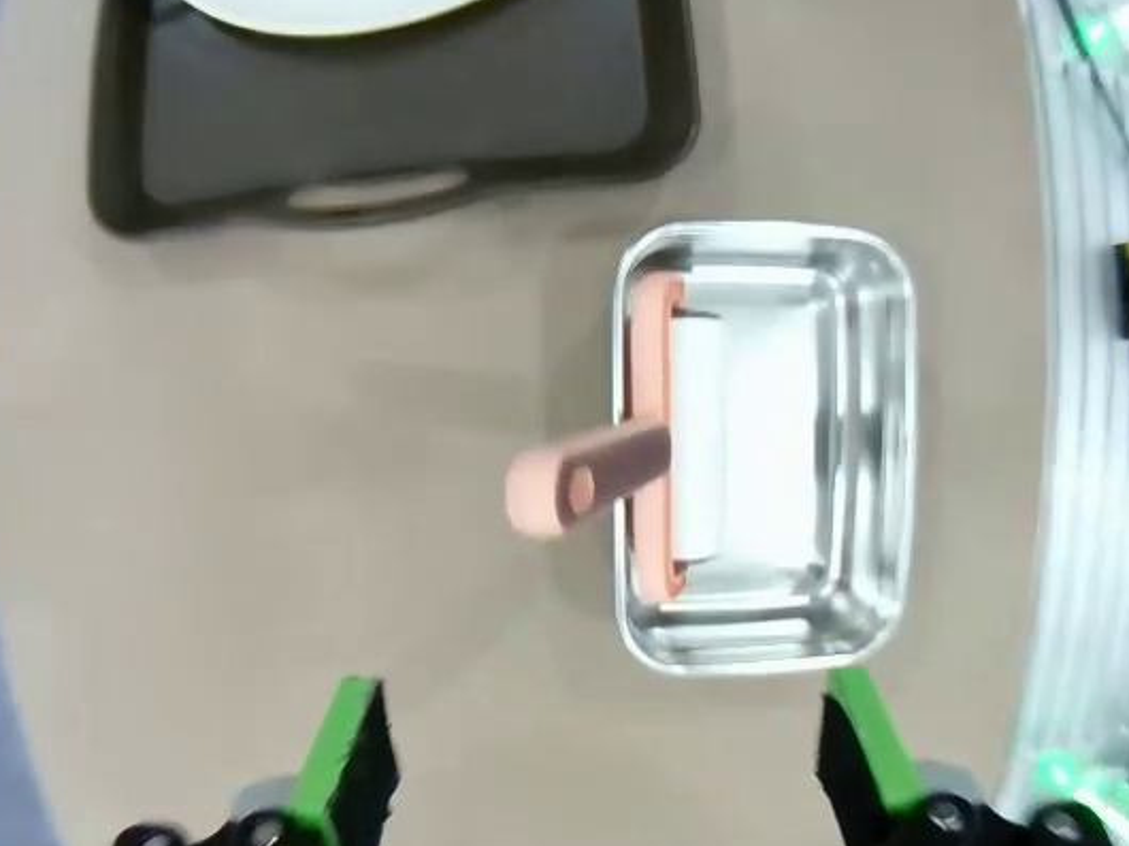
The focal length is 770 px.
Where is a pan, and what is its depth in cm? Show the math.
Position in the image: (863, 444)
Opposite edges: (763, 222), (763, 674)
Size in the image = 674 − 222 = 452 px
Actual size ≈ 18.7 cm
Distance from the camera = focal length × actual size / size in the image = 770 × 18.7 / 452 = 31.9 cm
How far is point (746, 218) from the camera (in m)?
0.346
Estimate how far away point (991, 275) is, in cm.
35.9
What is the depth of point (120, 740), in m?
0.361
